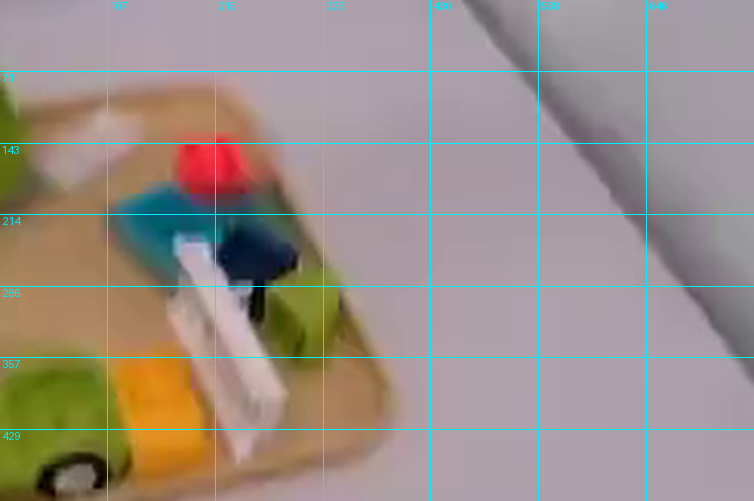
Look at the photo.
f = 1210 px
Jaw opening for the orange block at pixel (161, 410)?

3.5 centimetres

